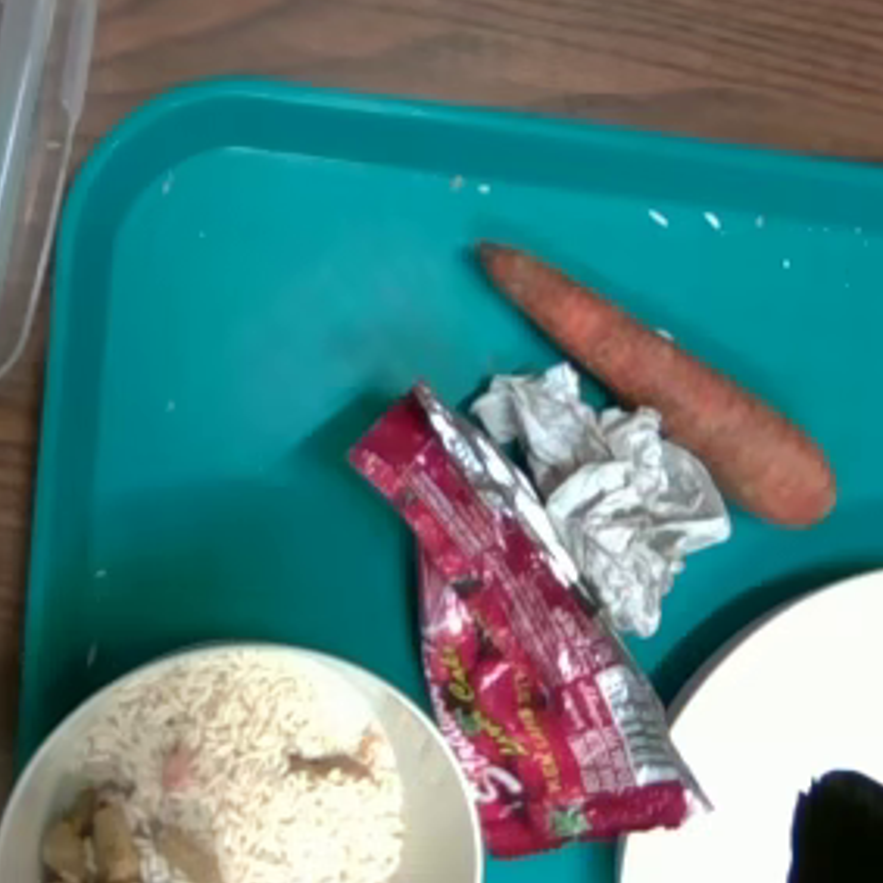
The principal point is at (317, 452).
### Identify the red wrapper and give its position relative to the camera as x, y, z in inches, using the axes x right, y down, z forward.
(2.4, 2.7, 10.5)

